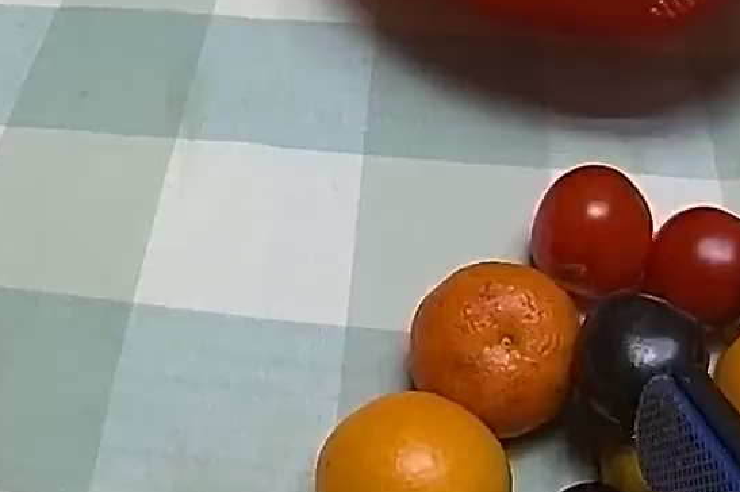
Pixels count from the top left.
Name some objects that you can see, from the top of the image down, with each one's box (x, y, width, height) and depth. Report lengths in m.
- red tomato: [530, 165, 122, 134], 0.187 m
- orange fruit: [409, 262, 171, 176], 0.165 m

